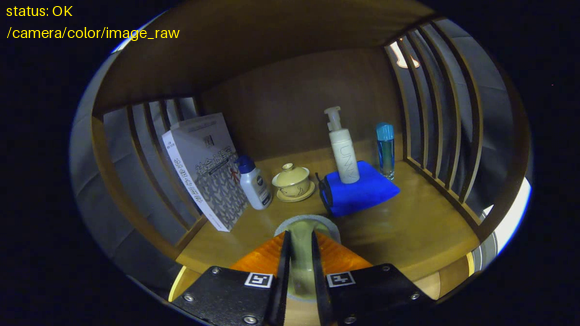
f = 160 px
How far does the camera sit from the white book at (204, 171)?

approximately 0.265 m

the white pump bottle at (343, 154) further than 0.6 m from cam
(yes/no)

no

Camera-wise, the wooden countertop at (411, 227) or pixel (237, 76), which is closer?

the wooden countertop at (411, 227)

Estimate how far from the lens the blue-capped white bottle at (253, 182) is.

approximately 0.306 m

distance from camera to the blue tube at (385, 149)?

approximately 0.269 m

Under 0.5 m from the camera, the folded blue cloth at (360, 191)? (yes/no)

yes

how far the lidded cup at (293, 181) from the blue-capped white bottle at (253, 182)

approximately 0.079 m

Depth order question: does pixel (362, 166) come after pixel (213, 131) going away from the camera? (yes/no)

yes

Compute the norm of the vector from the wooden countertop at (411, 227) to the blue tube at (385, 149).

approximately 0.174 m

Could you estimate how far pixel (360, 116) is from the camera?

approximately 0.337 m

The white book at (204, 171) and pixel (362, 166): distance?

approximately 0.348 m

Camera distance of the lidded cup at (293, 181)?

approximately 0.303 m

